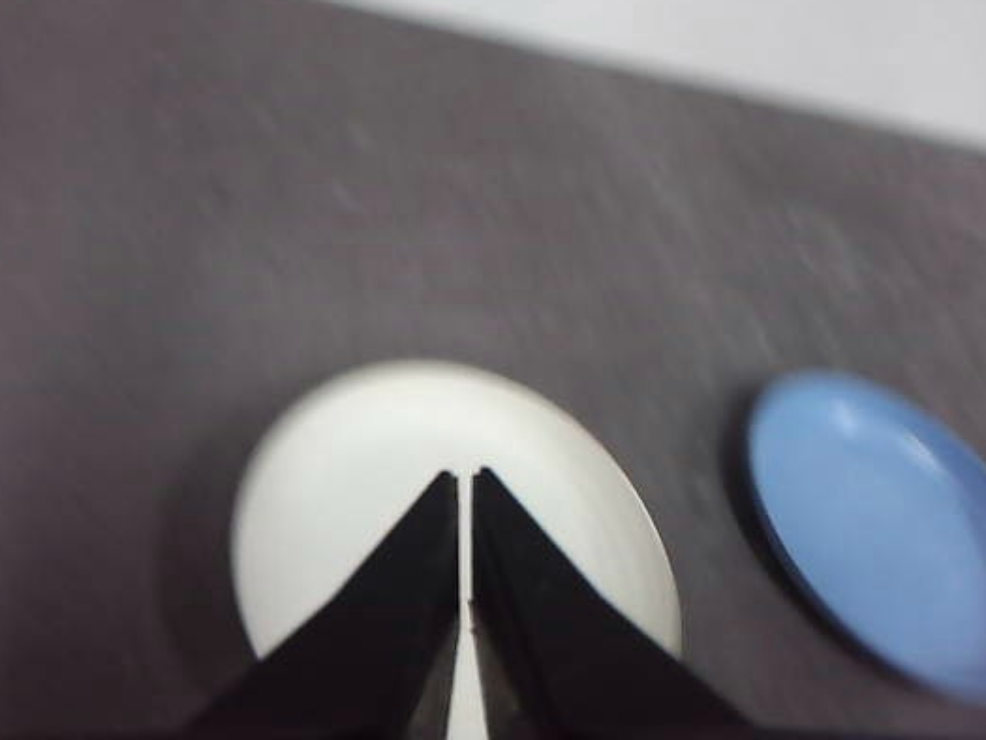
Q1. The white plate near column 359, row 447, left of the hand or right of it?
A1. left

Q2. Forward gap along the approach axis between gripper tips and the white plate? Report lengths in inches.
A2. 10.1

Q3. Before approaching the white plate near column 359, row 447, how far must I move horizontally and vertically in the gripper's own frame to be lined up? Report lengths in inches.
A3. 2.1 to the left, 5.7 down

